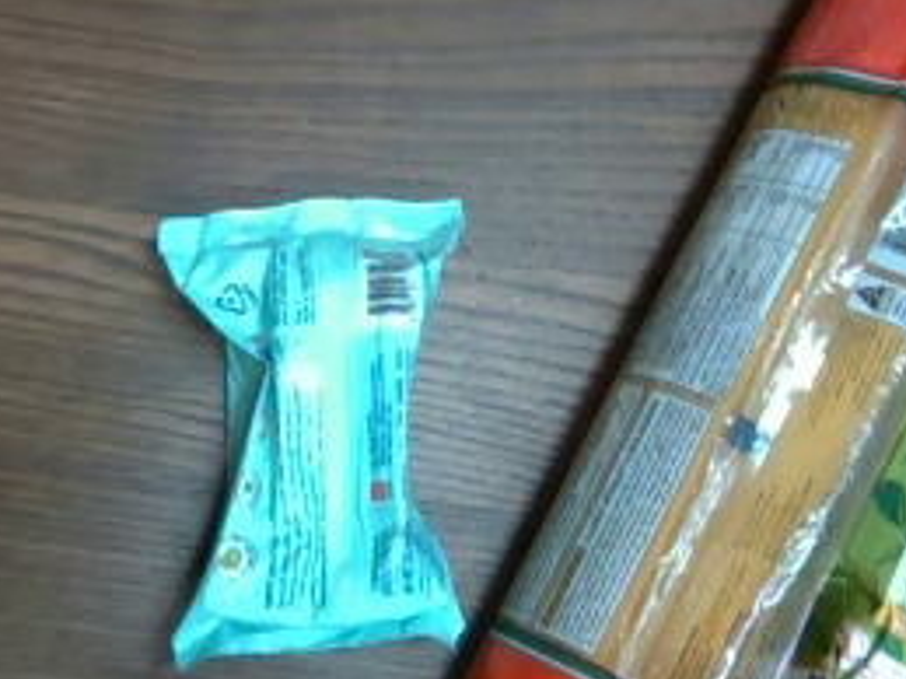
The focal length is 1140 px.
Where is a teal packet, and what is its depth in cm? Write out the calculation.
Location: (313, 274)
Edges: (310, 200), (325, 648)
Span in the image = √((325 − 310)² + (648 − 200)²) = 448 px
Actual span ≈ 12.4 cm
Depth = focal length × actual span ÷ span in the image = 1140 × 12.4 ÷ 448 = 31.6 cm
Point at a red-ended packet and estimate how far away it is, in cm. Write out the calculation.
Location: (631, 659)
Edges: (631, 361), (872, 472)
Span in the image = √((872 − 631)² + (472 − 361)²) = 265 px
Actual span ≈ 7.1 cm
Depth = focal length × actual span ÷ span in the image = 1140 × 7.1 ÷ 265 = 30.5 cm
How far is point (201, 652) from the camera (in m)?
0.309
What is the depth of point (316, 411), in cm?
30.1
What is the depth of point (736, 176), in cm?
32.6
